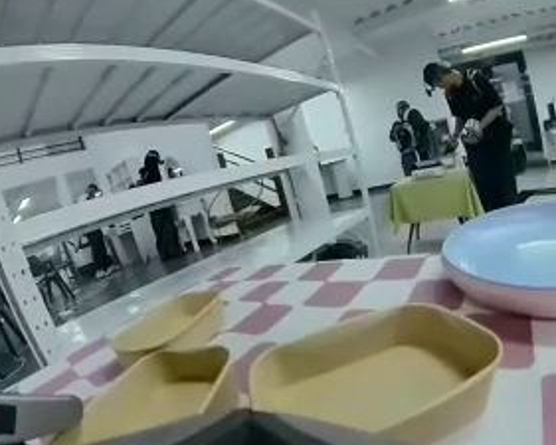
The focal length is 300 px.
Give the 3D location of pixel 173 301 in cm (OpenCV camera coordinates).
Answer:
(-17.2, 12.8, 45.9)

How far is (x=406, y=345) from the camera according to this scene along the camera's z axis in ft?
0.79

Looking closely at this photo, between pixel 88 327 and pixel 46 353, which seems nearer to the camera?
pixel 46 353

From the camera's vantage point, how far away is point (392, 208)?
252.7 cm

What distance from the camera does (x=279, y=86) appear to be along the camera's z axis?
1.54 m

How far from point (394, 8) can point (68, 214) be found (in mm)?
4686

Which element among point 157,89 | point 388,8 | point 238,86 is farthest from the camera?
point 388,8

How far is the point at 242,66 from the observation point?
3.843 feet

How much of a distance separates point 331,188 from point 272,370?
537.8cm

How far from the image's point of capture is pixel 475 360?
0.594ft

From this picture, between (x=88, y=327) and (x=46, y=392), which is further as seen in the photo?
(x=88, y=327)

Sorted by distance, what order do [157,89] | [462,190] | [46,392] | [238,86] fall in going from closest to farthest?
1. [46,392]
2. [157,89]
3. [238,86]
4. [462,190]

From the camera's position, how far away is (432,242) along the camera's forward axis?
273.1 cm

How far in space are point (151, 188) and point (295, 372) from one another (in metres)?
0.69

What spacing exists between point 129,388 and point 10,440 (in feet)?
0.43

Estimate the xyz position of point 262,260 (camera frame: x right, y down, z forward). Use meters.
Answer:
(-0.070, 0.164, 1.303)

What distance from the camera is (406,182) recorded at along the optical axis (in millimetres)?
2448

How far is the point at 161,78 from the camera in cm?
104.5

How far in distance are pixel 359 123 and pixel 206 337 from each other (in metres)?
5.27

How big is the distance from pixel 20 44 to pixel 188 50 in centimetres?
94.4

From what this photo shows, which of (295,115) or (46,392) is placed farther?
(295,115)

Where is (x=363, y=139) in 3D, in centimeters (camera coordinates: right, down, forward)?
(145.7, -144.4, 507.5)

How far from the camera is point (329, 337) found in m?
0.24
